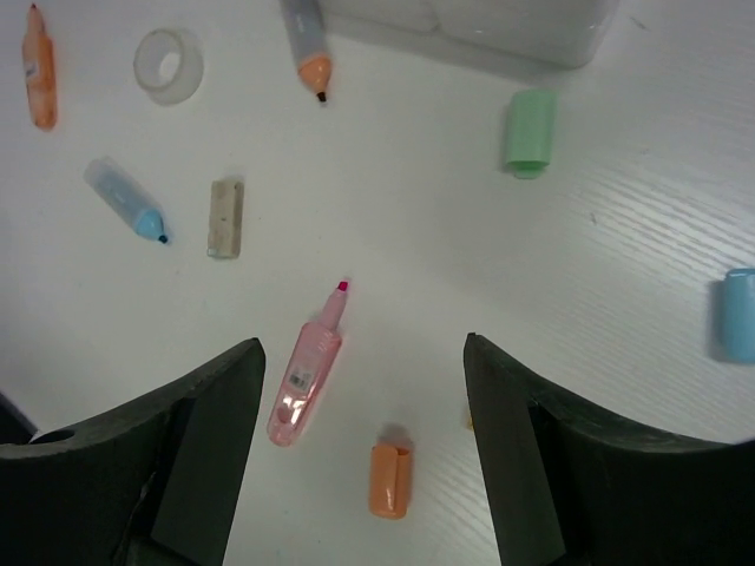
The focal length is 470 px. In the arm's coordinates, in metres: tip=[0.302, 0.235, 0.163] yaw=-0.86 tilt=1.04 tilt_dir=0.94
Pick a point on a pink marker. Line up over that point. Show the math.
Pink marker: pixel (319, 344)
Where the gripper would land: (455, 344)
Error right in the picture ≈ -0.082 m
Error up in the picture ≈ 0.001 m
Picture right, in the arm's axes = (cos(yaw), sin(yaw)) = (cos(-0.86), sin(-0.86)) = (0.652, -0.758)
Picture up, in the arm's axes = (-sin(yaw), cos(yaw)) = (0.758, 0.652)
Move = error right · picture right + error up · picture up = -0.082 · (0.652, -0.758) + 0.001 · (0.758, 0.652) = (-0.053, 0.063) m
Goal = tip + move = (0.302, 0.235) + (-0.053, 0.063) = (0.249, 0.298) m
Distance to move = √((-0.053)² + 0.063²) = 0.082 m
Lined up already (within 0.02 m)? 0.082 ≥ 0.02, so no
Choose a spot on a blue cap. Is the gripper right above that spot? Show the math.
Blue cap: pixel (737, 329)
Where the gripper would land: (455, 344)
Error right in the picture ≈ 0.135 m
Error up in the picture ≈ 0.005 m
Picture right, in the arm's axes = (cos(yaw), sin(yaw)) = (cos(-0.86), sin(-0.86)) = (0.652, -0.758)
Picture up, in the arm's axes = (-sin(yaw), cos(yaw)) = (0.758, 0.652)
Move = error right · picture right + error up · picture up = 0.135 · (0.652, -0.758) + 0.005 · (0.758, 0.652) = (0.092, -0.099) m
Goal = tip + move = (0.302, 0.235) + (0.092, -0.099) = (0.394, 0.136) m
Distance to move = √(0.092² + (-0.099)²) = 0.135 m
Lined up (within 0.02 m)? 0.135 ≥ 0.02, so no
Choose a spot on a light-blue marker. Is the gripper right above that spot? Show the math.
Light-blue marker: pixel (109, 179)
Where the gripper would land: (455, 344)
Error right in the picture ≈ -0.268 m
Error up in the picture ≈ 0.132 m
Picture right, in the arm's axes = (cos(yaw), sin(yaw)) = (cos(-0.86), sin(-0.86)) = (0.652, -0.758)
Picture up, in the arm's axes = (-sin(yaw), cos(yaw)) = (0.758, 0.652)
Move = error right · picture right + error up · picture up = -0.268 · (0.652, -0.758) + 0.132 · (0.758, 0.652) = (-0.075, 0.289) m
Goal = tip + move = (0.302, 0.235) + (-0.075, 0.289) = (0.227, 0.524) m
Distance to move = √((-0.075)² + 0.289²) = 0.299 m
Lined up (within 0.02 m)? 0.299 ≥ 0.02, so no
